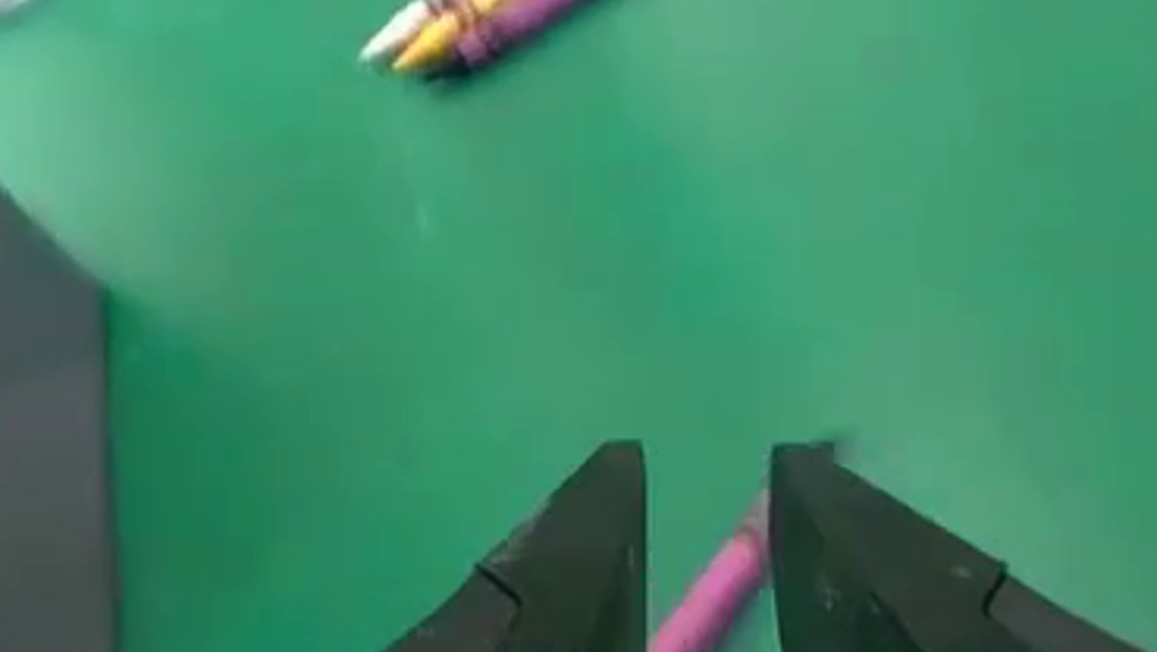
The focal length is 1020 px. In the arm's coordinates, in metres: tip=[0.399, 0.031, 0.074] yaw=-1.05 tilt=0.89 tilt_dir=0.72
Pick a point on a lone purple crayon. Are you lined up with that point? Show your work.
Lone purple crayon: at (703, 609)
Where the gripper would land if lowered straight down: (786, 634)
Offset right in the picture: about -0.013 m
Offset up in the picture: about 0.004 m
Picture right, in the arm's axes = (cos(yaw), sin(yaw)) = (cos(-1.05), sin(-1.05)) = (0.498, -0.867)
Picture up, in the arm's axes = (-sin(yaw), cos(yaw)) = (0.867, 0.498)
Move = offset right * picture right + offset up * picture up = -0.013 * (0.498, -0.867) + 0.004 * (0.867, 0.498) = (-0.003, 0.013) m
Goal = tip + move = (0.399, 0.031) + (-0.003, 0.013) = (0.396, 0.044) m
Length of the move = sqrt((-0.003)^2 + 0.013^2) = 0.013 m
Lined up (within 0.02 m)? 0.013 < 0.02, so yes
